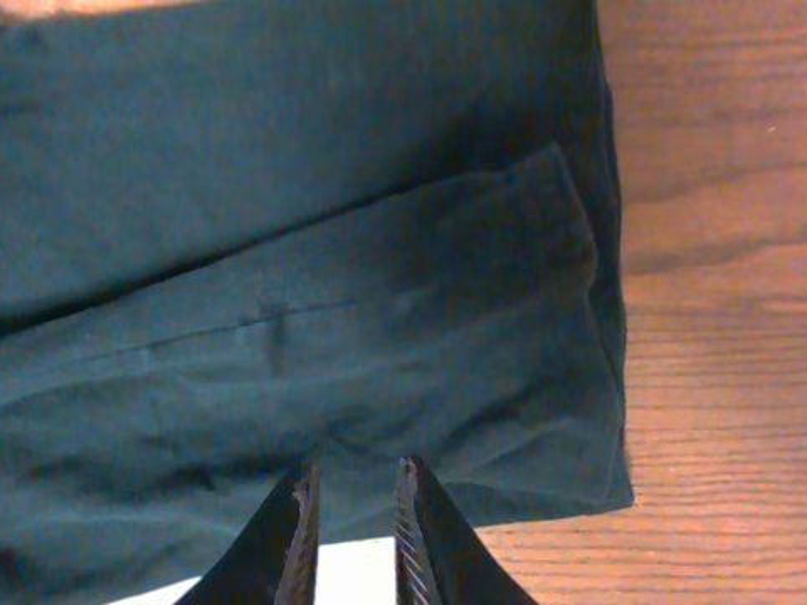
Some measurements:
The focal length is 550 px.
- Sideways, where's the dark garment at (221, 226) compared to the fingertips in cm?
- 4.8 centimeters left
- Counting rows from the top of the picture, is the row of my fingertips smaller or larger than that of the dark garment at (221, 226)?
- larger
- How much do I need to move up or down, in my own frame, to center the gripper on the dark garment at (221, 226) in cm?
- 1.6 centimeters up
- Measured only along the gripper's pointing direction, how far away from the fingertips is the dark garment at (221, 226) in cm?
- 11.2 centimeters
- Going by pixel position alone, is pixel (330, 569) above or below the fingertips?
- below
